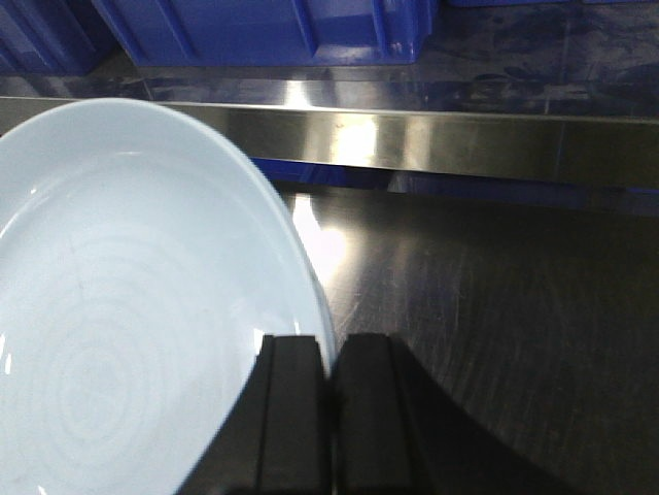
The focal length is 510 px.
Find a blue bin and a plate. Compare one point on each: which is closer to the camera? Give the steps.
Blue bin: at (159, 31), depth ≈ 48.1 cm
Plate: at (151, 252), depth ≈ 17.1 cm
Comparison: 17.1 < 48.1
Answer: plate
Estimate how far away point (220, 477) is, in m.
0.071
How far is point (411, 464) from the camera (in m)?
0.073
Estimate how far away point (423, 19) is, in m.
0.402
